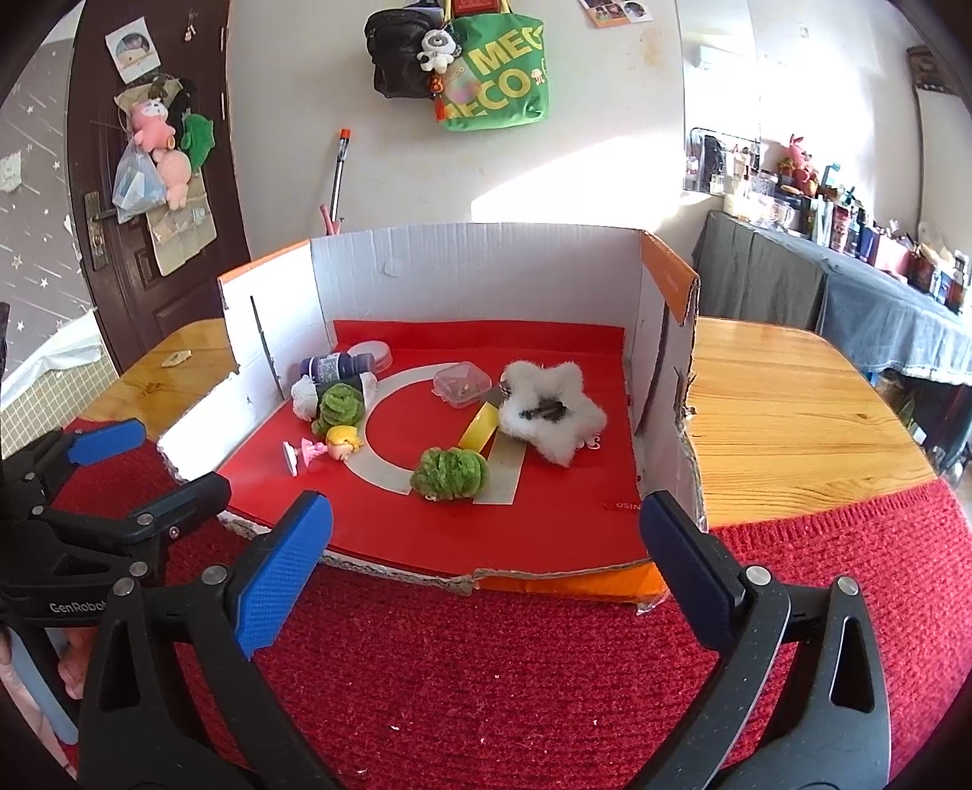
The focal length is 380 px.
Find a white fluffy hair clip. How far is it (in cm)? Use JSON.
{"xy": [545, 409], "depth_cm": 21.0}
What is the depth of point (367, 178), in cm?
113.2
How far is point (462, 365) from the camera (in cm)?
26.7
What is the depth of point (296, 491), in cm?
18.7
